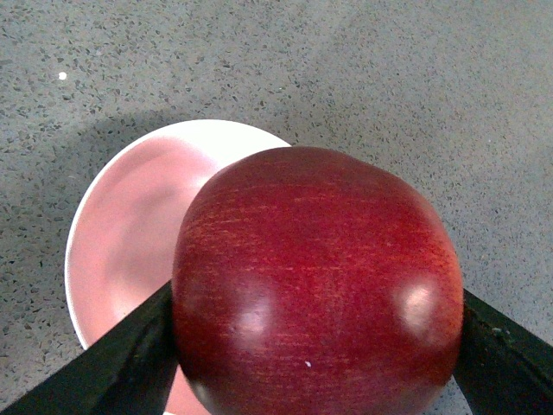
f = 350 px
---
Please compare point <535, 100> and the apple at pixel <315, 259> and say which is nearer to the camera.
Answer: apple at pixel <315, 259>
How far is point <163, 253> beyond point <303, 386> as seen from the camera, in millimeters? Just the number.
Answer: 94
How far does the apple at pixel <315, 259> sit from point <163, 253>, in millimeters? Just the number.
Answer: 110
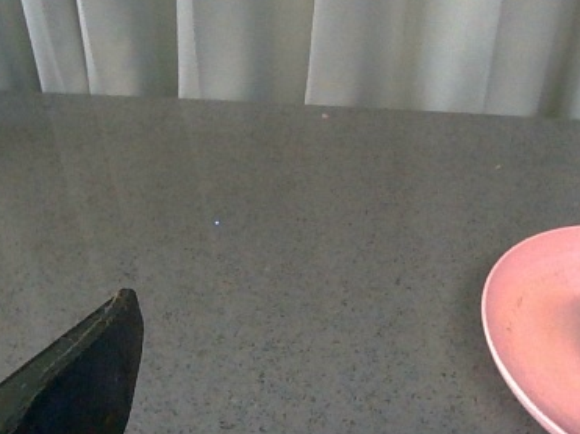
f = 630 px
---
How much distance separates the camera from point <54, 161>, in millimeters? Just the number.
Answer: 643
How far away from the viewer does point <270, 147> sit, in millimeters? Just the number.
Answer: 652
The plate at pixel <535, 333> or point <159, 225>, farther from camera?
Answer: point <159, 225>
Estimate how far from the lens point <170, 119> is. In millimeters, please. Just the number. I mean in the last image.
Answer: 719
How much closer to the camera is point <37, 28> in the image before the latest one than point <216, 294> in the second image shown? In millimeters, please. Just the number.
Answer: 296
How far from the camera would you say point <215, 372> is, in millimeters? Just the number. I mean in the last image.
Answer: 402
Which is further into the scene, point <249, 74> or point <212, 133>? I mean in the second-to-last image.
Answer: point <249, 74>
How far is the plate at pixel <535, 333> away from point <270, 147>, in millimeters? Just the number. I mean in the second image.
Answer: 338
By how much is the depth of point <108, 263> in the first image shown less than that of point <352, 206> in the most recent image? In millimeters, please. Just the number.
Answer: 410
